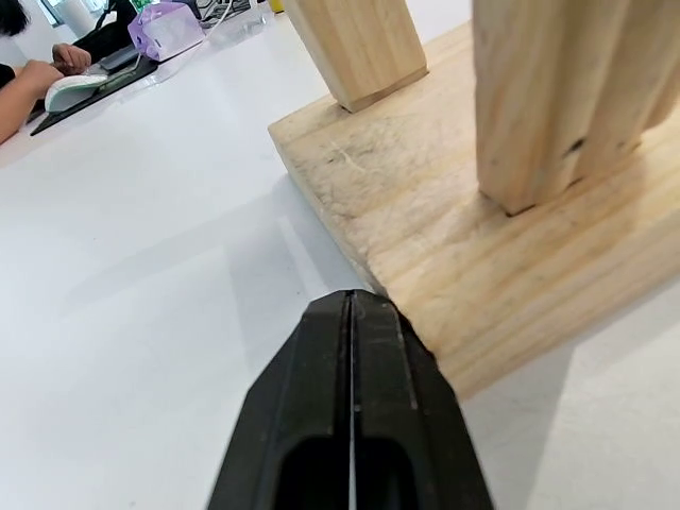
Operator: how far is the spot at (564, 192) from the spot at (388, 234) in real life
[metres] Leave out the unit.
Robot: 0.048
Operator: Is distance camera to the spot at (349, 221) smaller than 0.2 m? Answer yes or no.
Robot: yes
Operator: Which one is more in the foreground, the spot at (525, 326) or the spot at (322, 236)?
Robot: spot at (525, 326)
